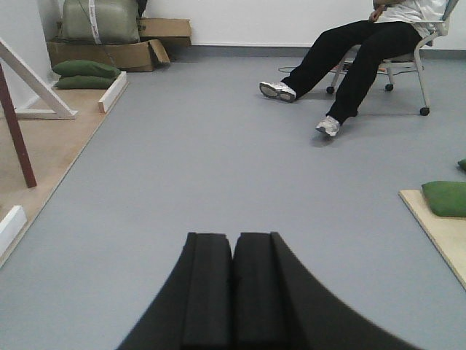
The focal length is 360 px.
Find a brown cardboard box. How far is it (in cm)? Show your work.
Position in the image: (172, 32)
Edge pixels: (164, 44), (165, 18)
Size in the image = sqrt((165 - 164)^2 + (44 - 18)^2) = 26 px
True size ≈ 22.4 cm
Distance from the camera = focal length * true size / size in the image = 360 * 22.4 / 26 = 310.2 cm
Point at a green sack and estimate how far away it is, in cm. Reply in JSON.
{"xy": [445, 196], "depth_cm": 152.2}
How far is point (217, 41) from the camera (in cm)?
358.6
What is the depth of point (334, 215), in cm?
153.0
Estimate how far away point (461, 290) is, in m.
1.203
